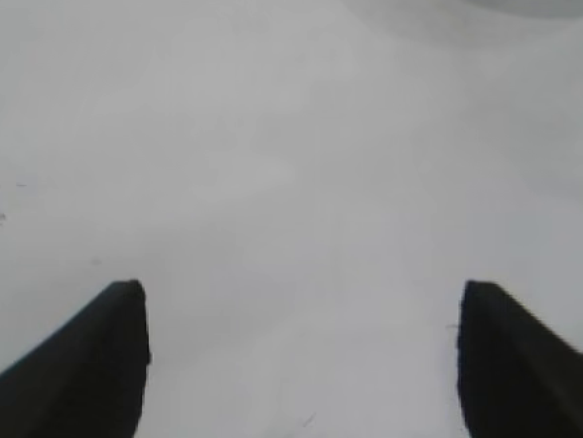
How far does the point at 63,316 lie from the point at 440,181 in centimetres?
20.3

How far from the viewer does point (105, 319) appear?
104 millimetres

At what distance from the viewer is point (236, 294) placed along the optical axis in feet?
1.137

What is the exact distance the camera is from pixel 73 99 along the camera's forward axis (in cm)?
39.7

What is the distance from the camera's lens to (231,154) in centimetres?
37.9

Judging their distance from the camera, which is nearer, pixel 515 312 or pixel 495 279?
pixel 515 312

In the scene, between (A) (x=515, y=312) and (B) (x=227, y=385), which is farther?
(B) (x=227, y=385)

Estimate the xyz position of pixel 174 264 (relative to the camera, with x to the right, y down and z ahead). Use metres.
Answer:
(-0.059, 0.023, 0.354)

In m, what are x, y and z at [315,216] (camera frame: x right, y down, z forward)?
(0.013, -0.001, 0.362)

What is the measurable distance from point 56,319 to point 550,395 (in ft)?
0.978

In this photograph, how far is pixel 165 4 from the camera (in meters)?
0.424

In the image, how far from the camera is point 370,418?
320 mm

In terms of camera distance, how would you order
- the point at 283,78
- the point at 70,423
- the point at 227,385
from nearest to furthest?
the point at 70,423 → the point at 227,385 → the point at 283,78

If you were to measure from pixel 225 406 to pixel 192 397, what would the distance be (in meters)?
0.016

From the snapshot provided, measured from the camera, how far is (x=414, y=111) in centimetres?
38.6

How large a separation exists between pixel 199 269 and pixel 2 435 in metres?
0.277

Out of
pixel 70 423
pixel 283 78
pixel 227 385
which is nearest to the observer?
pixel 70 423

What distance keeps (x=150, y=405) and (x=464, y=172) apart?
197 millimetres

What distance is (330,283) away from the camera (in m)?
0.347

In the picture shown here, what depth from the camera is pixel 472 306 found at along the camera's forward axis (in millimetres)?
114

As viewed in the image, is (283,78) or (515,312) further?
(283,78)

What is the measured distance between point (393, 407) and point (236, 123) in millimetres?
172

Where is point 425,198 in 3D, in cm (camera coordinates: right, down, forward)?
(7.1, -1.1, 36.4)
